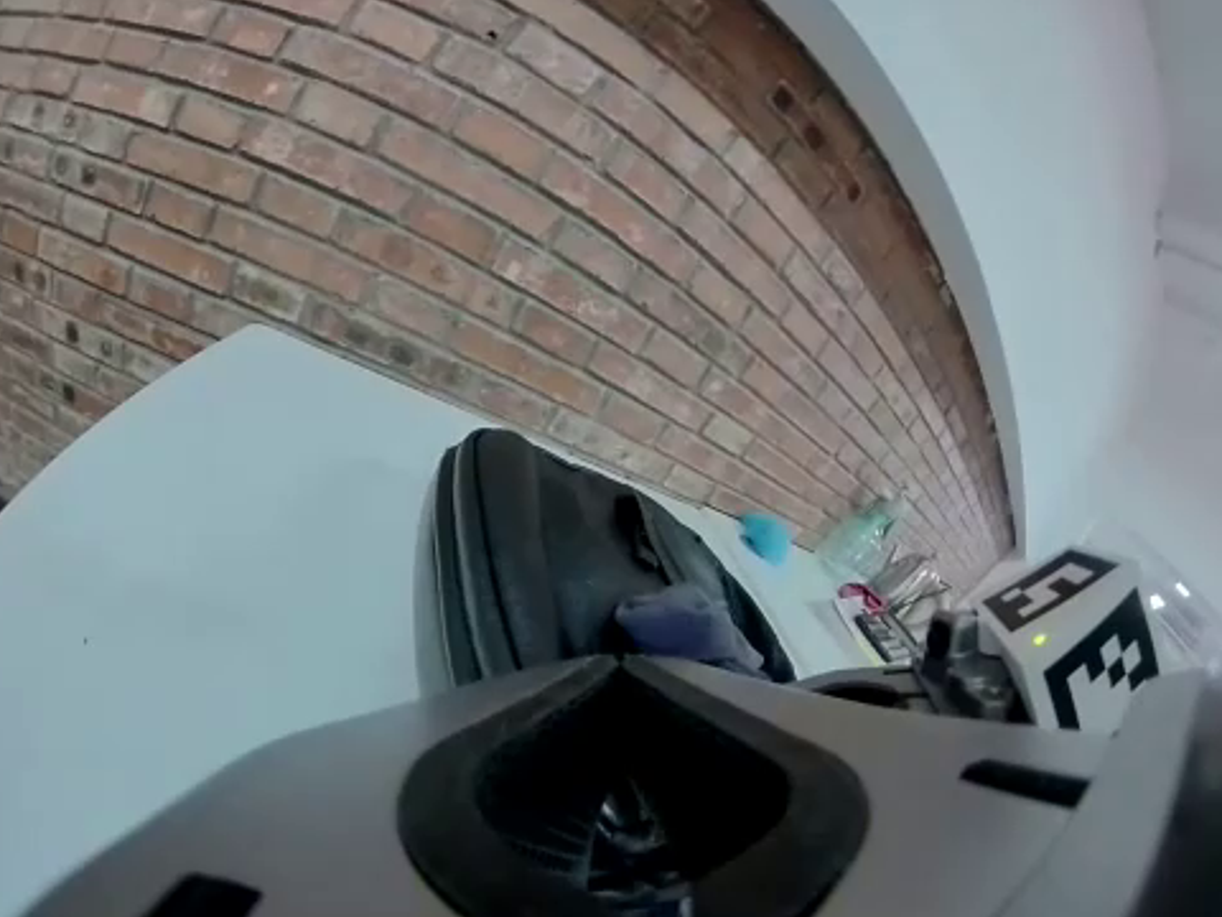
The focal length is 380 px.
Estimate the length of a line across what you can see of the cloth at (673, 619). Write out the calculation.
True size ≈ 6.4 cm
Edge pixels: (614, 608), (738, 633)
Apparent size = sqrt((738 - 614)^2 + (633 - 608)^2) = 126 px
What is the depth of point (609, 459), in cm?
65.5
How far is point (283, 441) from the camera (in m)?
0.291
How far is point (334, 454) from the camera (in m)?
0.326
